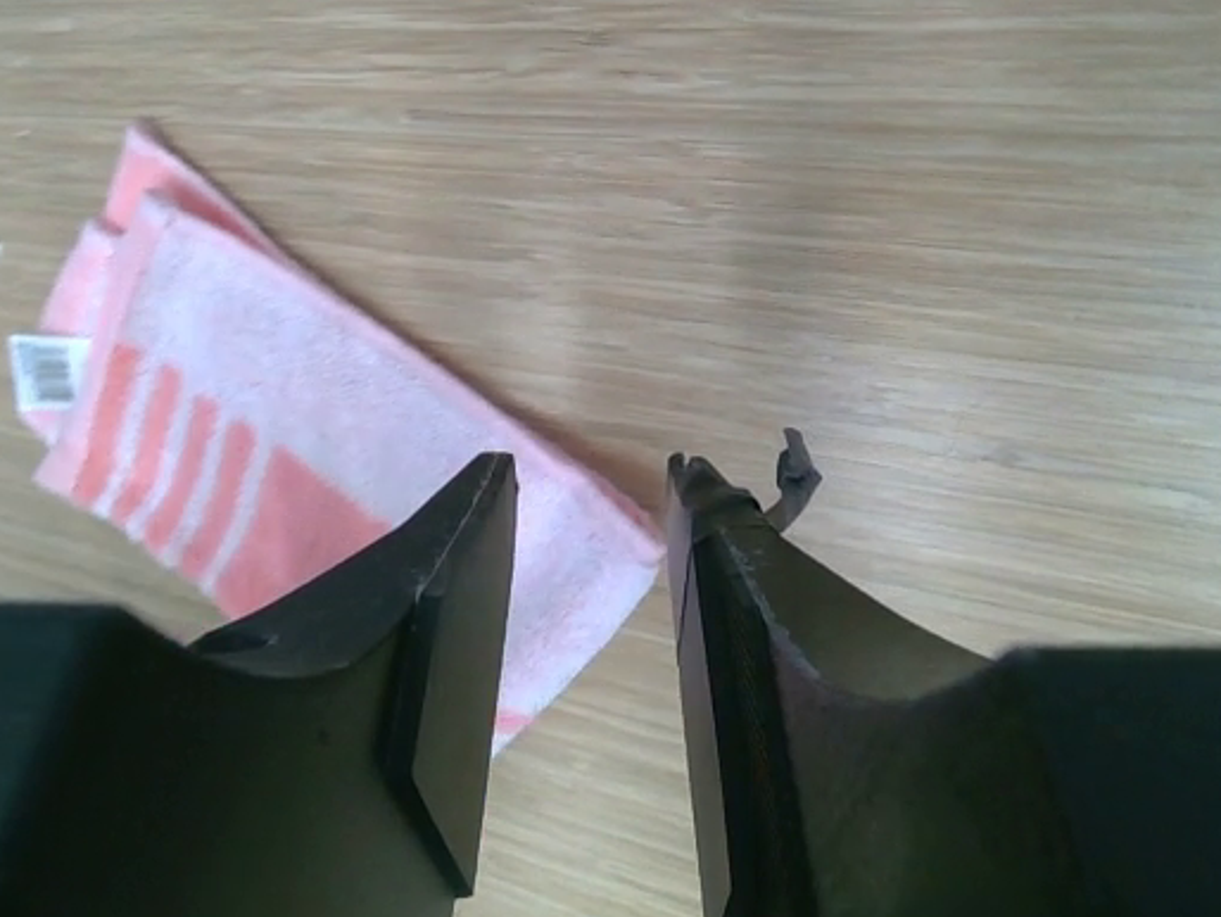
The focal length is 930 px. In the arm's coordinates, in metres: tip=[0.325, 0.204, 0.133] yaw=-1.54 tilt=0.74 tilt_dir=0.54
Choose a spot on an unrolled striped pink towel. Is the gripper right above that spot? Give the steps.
Unrolled striped pink towel: pixel (255, 428)
Going straight down, the gripper lands at: (769, 335)
Offset right in the image ≈ -0.174 m
Offset up in the image ≈ -0.047 m
Image right, in the arm's axes = (cos(yaw), sin(yaw)) = (cos(-1.54), sin(-1.54)) = (0.031, -1.000)
Image up, in the arm's axes = (-sin(yaw), cos(yaw)) = (1.000, 0.031)
Move = offset right × image right + offset up × image up = -0.174 × (0.031, -1.000) + (-0.047) × (1.000, 0.031) = (-0.052, 0.173) m
New position = tip + move = (0.325, 0.204) + (-0.052, 0.173) = (0.273, 0.377) m
Length of the move = √((-0.052)² + 0.173²) = 0.181 m
Lined up (within 0.02 m)? 0.181 ≥ 0.02, so no
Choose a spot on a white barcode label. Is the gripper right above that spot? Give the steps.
White barcode label: pixel (43, 362)
Going straight down, the gripper lands at: (769, 335)
Offset right in the image ≈ -0.268 m
Offset up in the image ≈ -0.032 m
Image right, in the arm's axes = (cos(yaw), sin(yaw)) = (cos(-1.54), sin(-1.54)) = (0.031, -1.000)
Image up, in the arm's axes = (-sin(yaw), cos(yaw)) = (1.000, 0.031)
Move = offset right × image right + offset up × image up = -0.268 × (0.031, -1.000) + (-0.032) × (1.000, 0.031) = (-0.040, 0.267) m
New position = tip + move = (0.325, 0.204) + (-0.040, 0.267) = (0.285, 0.471) m
Length of the move = √((-0.040)² + 0.267²) = 0.270 m
Lined up (within 0.02 m)? 0.270 ≥ 0.02, so no
